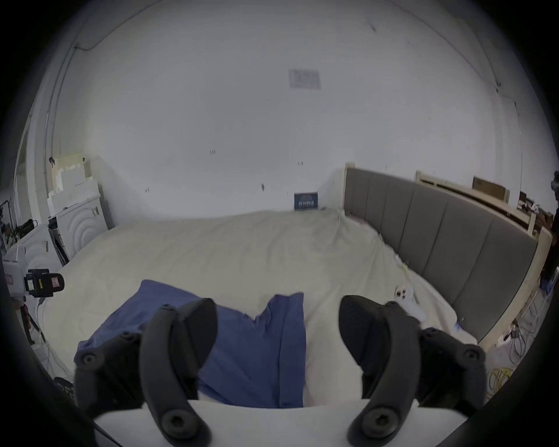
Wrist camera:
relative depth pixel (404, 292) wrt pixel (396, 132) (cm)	-67.1
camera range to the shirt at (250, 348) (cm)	29.6
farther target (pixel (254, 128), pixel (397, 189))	pixel (254, 128)
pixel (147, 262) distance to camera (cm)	58.8
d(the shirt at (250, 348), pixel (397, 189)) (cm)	72.9
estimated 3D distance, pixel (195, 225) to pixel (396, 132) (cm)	171.2
